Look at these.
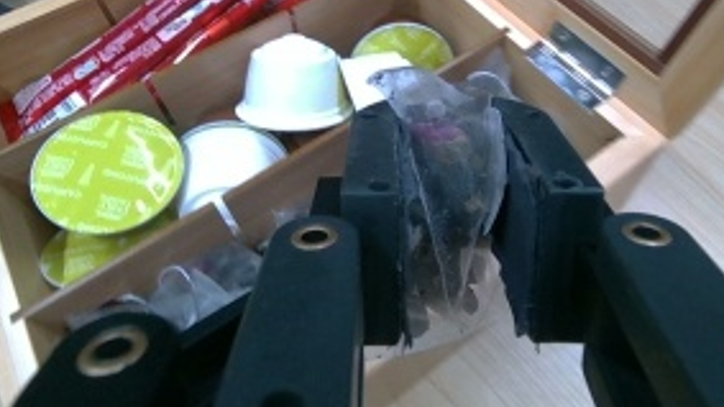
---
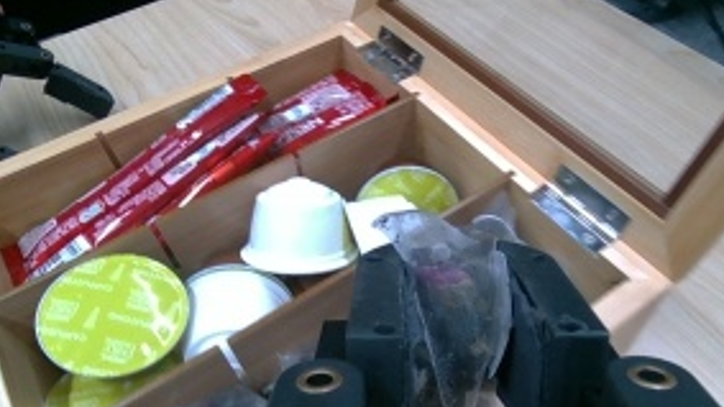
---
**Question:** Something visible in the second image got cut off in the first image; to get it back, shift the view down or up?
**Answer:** up

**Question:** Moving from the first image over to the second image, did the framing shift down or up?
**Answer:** up

